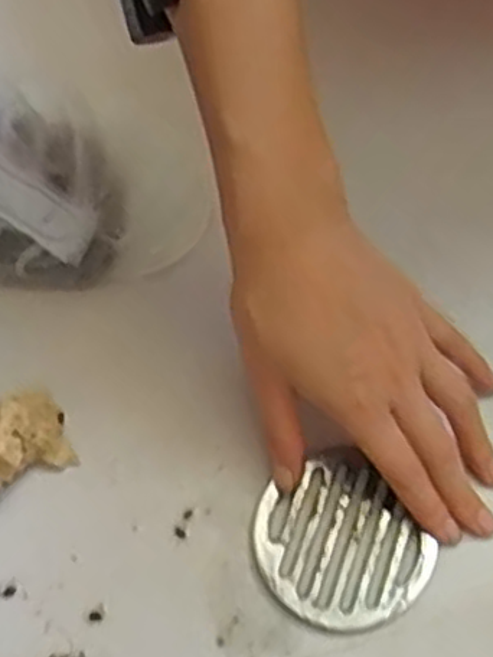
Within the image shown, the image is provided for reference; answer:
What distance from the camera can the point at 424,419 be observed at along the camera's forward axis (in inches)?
14.58

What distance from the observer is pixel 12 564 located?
39.0 cm

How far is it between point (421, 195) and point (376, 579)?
585 millimetres

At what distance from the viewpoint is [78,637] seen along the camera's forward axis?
37.5 cm

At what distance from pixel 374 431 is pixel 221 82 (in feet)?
0.501

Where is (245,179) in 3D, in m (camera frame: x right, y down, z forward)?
(0.000, -0.055, 0.325)

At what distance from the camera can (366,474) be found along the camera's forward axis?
0.399m

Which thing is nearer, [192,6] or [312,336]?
[192,6]

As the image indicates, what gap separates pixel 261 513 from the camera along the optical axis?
1.276 ft

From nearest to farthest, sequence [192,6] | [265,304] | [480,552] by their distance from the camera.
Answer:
1. [192,6]
2. [265,304]
3. [480,552]

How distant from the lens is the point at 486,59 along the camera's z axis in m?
0.793

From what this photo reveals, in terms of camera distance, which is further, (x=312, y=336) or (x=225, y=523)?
(x=225, y=523)

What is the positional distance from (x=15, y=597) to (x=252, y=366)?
14.9 centimetres

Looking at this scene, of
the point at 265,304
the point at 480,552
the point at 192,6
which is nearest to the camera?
the point at 192,6

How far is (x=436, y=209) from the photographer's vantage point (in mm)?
882

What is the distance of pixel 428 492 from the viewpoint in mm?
372

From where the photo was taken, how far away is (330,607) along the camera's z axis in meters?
0.368

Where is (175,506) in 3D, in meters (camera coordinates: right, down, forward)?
(-0.033, 0.083, 0.397)

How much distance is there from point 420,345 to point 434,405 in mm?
28

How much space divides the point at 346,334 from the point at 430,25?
0.584 m

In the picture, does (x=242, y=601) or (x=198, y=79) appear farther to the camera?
(x=242, y=601)

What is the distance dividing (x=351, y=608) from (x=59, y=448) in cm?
15.3

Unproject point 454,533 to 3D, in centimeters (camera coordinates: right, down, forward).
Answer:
(9.4, 9.3, 38.0)
